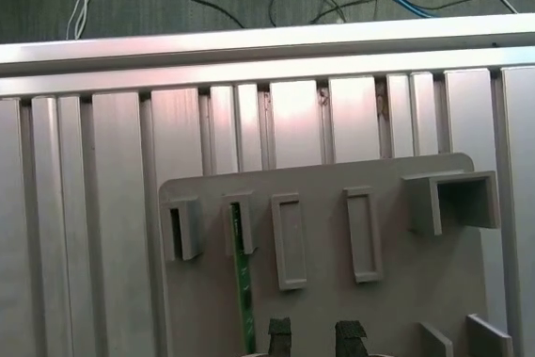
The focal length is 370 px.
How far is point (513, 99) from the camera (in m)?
0.25
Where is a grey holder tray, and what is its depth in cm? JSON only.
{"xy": [368, 242], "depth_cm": 23.3}
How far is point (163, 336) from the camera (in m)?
0.25
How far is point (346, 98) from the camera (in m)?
0.25
